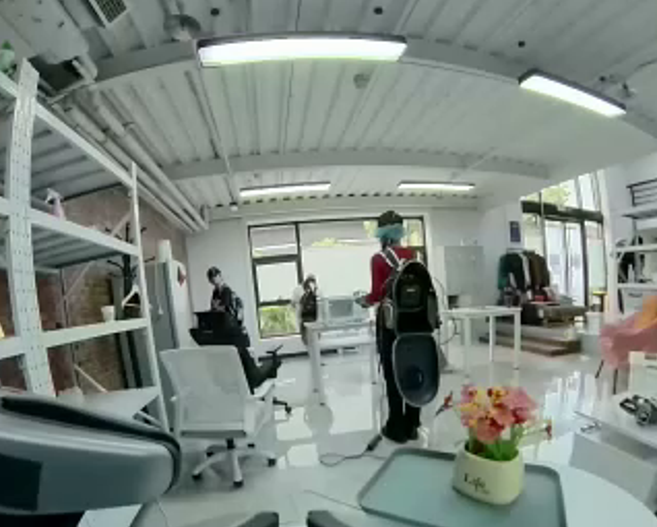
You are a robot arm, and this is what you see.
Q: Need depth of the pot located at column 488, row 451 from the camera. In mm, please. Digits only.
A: 432
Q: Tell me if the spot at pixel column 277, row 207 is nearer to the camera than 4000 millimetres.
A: No.
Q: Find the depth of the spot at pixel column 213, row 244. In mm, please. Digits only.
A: 4808
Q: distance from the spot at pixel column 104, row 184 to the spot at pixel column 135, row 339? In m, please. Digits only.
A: 1.134
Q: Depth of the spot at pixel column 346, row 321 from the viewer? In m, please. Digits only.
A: 2.725
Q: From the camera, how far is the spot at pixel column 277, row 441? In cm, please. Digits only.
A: 201.2
